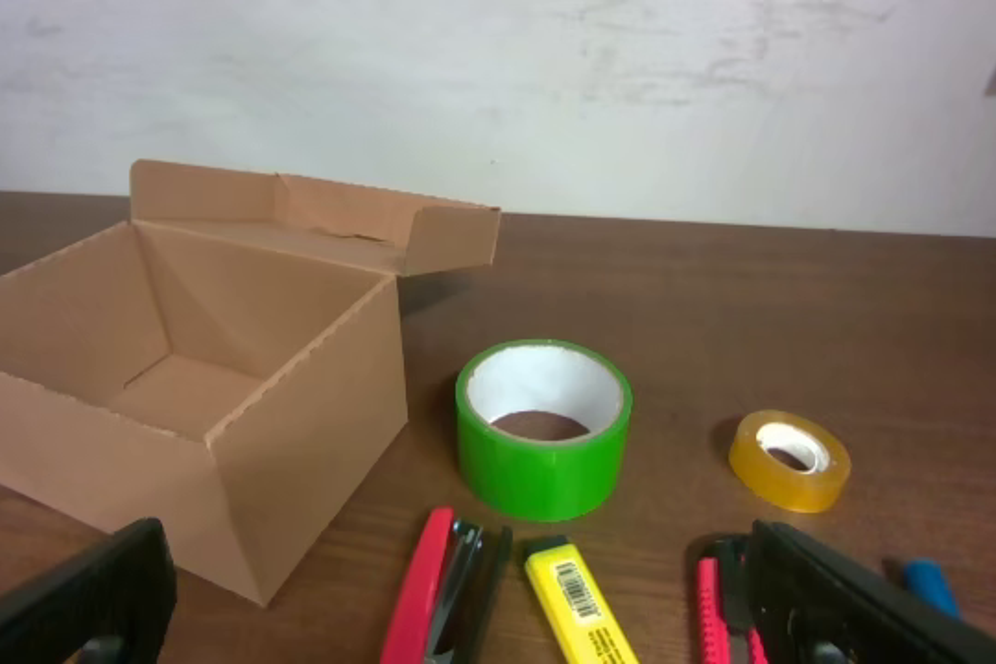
Q1. A gripper sweeps horizontally across the image from the right edge to the left edge. Which does it pass first, the yellow tape roll at (790, 460) or the green-edged tape roll at (545, 480)?
A1. The yellow tape roll

Q2. Suppose the image were accidentally flipped horizontally. Would the green-edged tape roll at (545, 480) then show up to the right or left of the yellow tape roll at (790, 460)?
A2. Right

